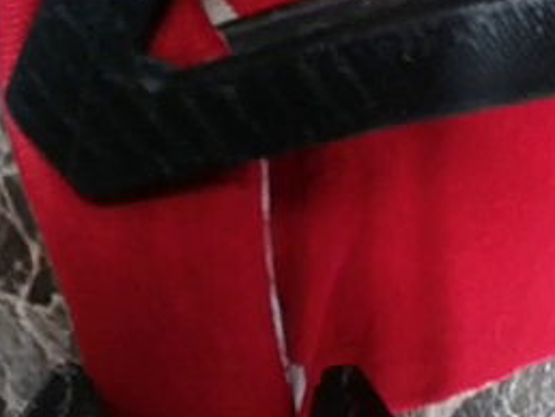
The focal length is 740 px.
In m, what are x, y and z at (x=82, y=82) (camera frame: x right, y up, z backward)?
(-0.018, 0.012, -0.067)

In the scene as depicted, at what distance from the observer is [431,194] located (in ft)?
0.351

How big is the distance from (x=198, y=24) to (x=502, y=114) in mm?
59

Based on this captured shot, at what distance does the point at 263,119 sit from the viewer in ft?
0.218

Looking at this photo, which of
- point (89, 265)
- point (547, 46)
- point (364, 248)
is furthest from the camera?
point (364, 248)

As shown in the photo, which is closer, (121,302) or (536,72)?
(536,72)

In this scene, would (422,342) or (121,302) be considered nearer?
(121,302)

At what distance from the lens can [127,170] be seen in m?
0.072

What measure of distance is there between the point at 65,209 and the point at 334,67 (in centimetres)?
3.5

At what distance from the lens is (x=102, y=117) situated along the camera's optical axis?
0.069 meters

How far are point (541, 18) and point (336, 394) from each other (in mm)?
41

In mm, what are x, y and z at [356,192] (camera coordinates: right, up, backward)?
(11, 2, -101)

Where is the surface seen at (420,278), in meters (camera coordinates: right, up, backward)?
(0.021, -0.011, -0.109)

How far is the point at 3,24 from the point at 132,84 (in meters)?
0.022

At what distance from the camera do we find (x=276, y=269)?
3.79 inches

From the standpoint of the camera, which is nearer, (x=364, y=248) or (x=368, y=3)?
(x=368, y=3)

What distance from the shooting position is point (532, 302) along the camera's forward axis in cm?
12.3

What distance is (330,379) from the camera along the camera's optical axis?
0.077 meters

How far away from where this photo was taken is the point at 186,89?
6.6cm

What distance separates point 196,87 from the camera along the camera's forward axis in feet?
0.216

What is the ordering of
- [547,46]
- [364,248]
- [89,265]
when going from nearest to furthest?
[547,46] → [89,265] → [364,248]

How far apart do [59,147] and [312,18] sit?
0.029 metres
